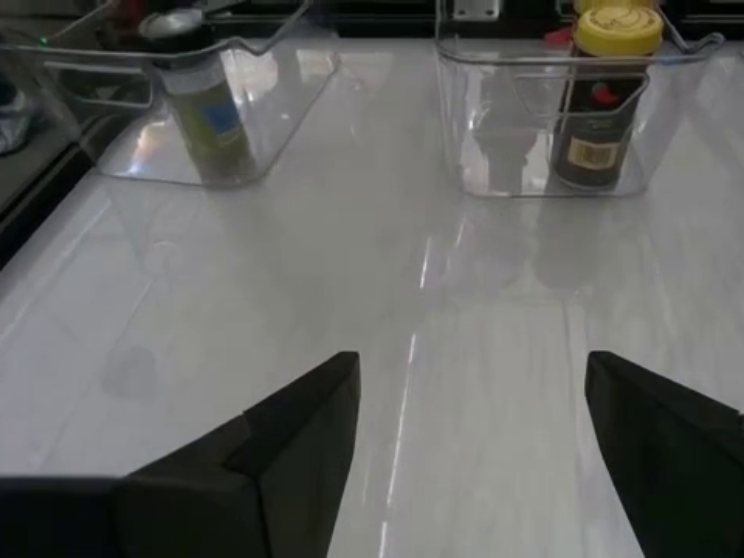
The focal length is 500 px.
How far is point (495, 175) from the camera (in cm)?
36.5
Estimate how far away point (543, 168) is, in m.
0.36
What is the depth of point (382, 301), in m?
0.30
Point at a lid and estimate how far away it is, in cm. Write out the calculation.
Location: (619, 30)
Endpoints: (575, 31), (661, 31)
Span in the image = 661 - 575 = 86 px
Physical span ~ 4.8 cm
Distance from the camera = focal length * physical span / span in the image = 500 * 4.8 / 86 = 27.9 cm
